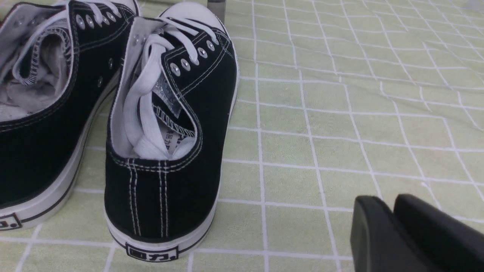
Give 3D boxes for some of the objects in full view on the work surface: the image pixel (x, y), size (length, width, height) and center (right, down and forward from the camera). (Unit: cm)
1. black canvas sneaker: [175, 98], [24.0, 7.2, 8.3], [-4.2, -3.4, 26.7] cm

